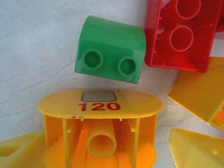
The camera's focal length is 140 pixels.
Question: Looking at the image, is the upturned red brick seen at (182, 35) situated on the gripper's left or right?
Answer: Right

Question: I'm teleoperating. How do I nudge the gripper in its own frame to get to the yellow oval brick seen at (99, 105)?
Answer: Left 0.6 cm, up 3.5 cm, back 1.3 cm

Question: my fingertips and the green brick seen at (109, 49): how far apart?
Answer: 6.0 cm

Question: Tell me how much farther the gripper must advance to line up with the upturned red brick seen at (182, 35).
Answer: 0.7 cm

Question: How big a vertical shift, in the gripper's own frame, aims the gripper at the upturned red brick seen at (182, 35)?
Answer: Up 6.4 cm

